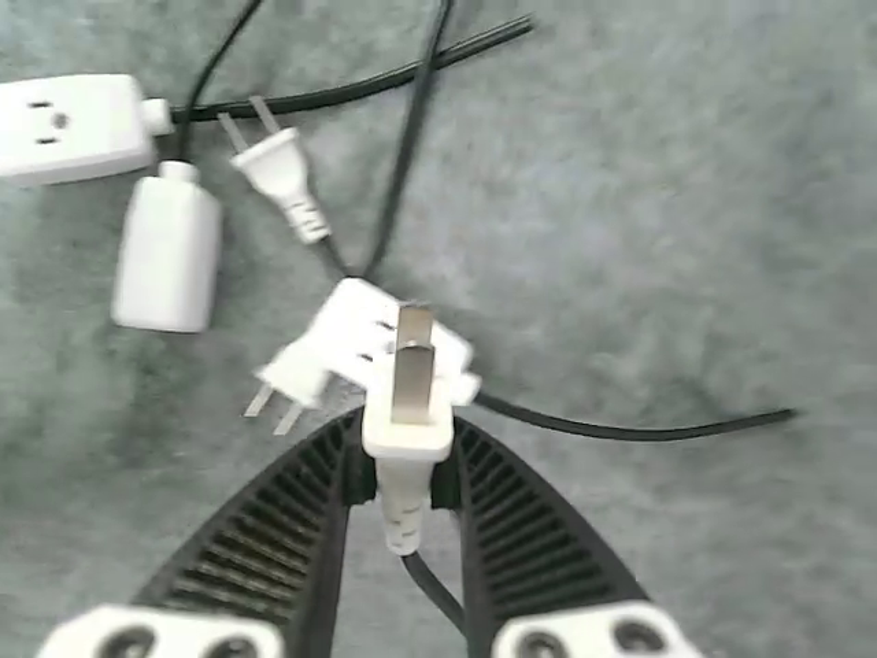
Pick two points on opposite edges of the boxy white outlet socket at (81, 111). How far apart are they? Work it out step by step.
Physical size ~ 3.4 cm
Edge pixels: (78, 75), (89, 179)
Size in pixels = sqrt((89 - 78)**2 + (179 - 75)**2) = 105 px
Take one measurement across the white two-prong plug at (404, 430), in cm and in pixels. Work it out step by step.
Physical size ~ 1.7 cm
Edge pixels: (362, 430), (452, 430)
Size in pixels = 452 - 362 = 90 px
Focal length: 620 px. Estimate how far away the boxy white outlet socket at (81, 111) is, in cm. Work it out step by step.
Distance = focal length * physical size / size in pixels = 620 * 3.4 / 105 = 20.1 cm
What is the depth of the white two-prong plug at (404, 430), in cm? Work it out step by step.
Distance = focal length * physical size / size in pixels = 620 * 1.7 / 90 = 11.7 cm
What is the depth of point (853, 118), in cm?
23.1
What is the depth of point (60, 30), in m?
0.222
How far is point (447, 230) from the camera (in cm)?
22.7
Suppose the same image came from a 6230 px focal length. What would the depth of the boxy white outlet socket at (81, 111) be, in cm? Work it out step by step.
Distance = focal length * physical size / size in pixels = 6230 * 3.4 / 105 = 201.7 cm
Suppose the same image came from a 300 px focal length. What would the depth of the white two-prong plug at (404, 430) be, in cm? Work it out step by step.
Distance = focal length * physical size / size in pixels = 300 * 1.7 / 90 = 5.7 cm
